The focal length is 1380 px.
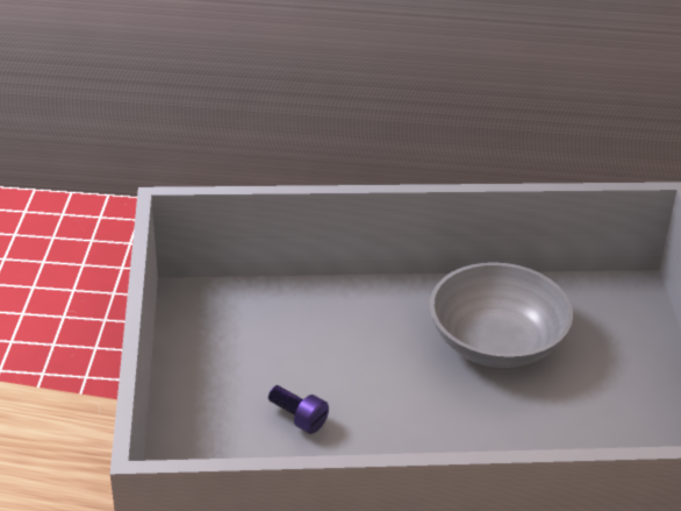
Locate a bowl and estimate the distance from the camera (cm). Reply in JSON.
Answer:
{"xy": [500, 313], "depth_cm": 95.3}

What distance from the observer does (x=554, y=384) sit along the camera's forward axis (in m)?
0.91

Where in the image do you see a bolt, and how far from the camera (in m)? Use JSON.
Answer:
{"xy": [301, 409], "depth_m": 0.854}

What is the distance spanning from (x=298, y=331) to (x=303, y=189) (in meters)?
0.10

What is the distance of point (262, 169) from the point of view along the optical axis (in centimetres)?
119.6

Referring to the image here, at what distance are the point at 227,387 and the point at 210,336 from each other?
50mm

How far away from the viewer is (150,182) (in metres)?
1.22

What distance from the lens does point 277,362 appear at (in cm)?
91.6

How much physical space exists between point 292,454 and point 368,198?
0.19 meters

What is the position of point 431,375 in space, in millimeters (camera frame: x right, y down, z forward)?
(60, 79, 909)

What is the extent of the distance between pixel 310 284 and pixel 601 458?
0.29 meters

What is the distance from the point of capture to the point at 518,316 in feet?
3.12

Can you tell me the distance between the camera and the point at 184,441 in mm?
858

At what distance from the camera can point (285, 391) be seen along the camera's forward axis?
0.87m

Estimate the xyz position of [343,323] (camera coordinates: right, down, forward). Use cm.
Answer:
(0.2, 4.6, 94.8)

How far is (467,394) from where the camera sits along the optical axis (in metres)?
0.90
